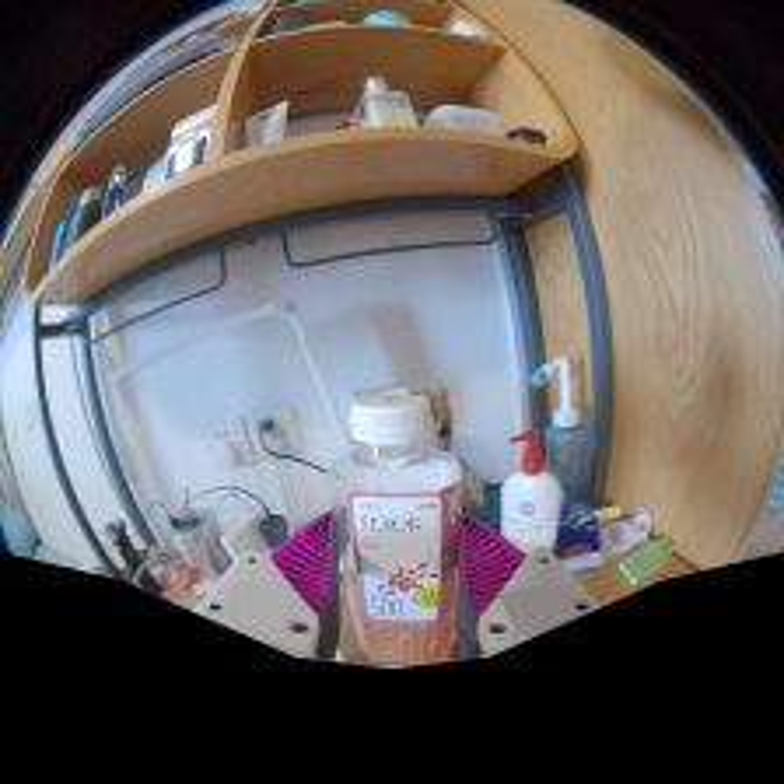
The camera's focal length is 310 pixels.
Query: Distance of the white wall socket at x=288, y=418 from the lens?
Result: Approximately 480 mm.
